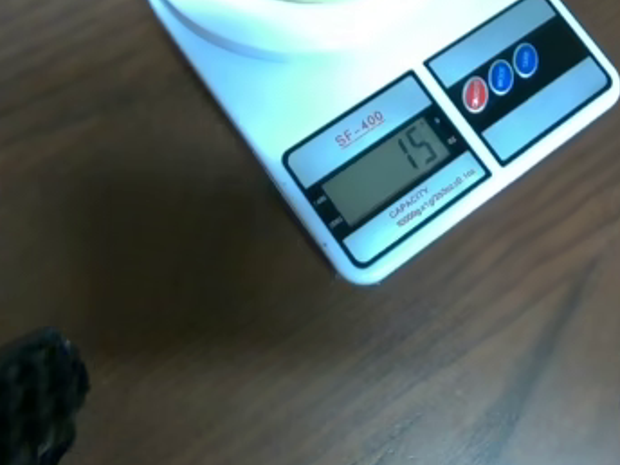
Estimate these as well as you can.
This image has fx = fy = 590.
> Along the gripper's pointing direction, would the scale at [392, 107] lie beyond a 2.5 inches advance? (yes/no)
yes
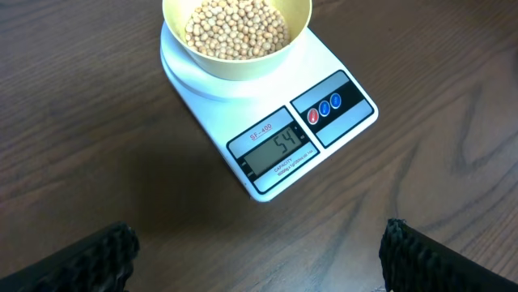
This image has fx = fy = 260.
> Along the gripper's pointing direction, would the bowl at [237, 64] lie beyond a 4 inches advance? (yes/no)
yes
